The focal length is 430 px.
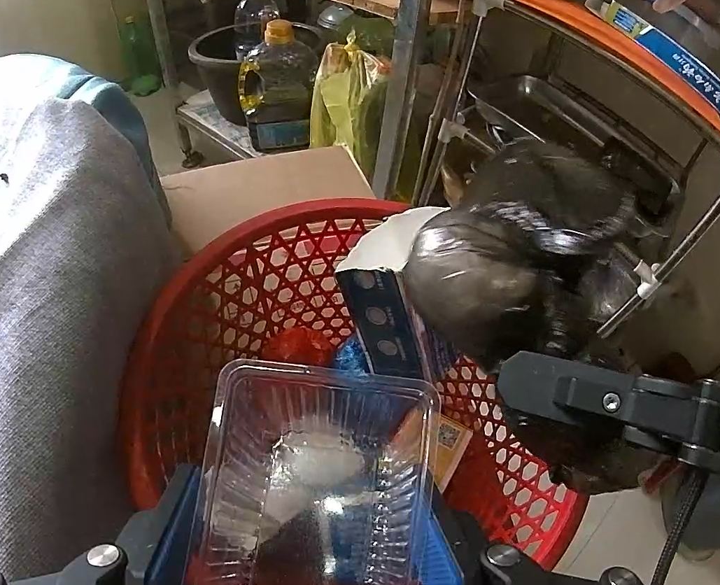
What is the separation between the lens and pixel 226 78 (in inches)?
29.06

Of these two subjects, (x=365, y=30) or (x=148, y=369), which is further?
(x=365, y=30)

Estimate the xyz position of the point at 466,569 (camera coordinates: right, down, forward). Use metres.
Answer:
(0.023, 0.052, 0.069)

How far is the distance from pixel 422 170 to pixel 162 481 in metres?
0.533

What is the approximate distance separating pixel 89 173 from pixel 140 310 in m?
0.073

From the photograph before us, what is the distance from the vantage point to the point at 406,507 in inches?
3.82

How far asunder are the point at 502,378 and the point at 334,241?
16.4cm

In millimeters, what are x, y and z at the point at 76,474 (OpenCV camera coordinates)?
(-100, 62, 119)

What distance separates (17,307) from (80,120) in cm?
11.4

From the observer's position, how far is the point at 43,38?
0.901 meters

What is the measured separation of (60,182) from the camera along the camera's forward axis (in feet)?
0.526

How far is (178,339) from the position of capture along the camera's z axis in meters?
0.205

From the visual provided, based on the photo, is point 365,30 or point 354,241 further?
point 365,30

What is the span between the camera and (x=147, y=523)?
7.7cm

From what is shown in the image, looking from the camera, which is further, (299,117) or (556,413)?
(299,117)

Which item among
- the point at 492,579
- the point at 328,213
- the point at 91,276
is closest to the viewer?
the point at 492,579

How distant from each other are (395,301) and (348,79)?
49.5cm

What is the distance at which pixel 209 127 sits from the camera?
2.882 ft

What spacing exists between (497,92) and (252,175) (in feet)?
1.179

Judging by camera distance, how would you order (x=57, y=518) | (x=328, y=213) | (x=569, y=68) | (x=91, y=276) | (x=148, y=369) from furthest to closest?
(x=569, y=68), (x=328, y=213), (x=148, y=369), (x=91, y=276), (x=57, y=518)

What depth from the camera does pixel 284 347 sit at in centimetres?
27.8

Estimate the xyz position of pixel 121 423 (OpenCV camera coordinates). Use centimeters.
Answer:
(-10.3, 5.5, 15.9)

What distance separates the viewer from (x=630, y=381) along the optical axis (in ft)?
0.325
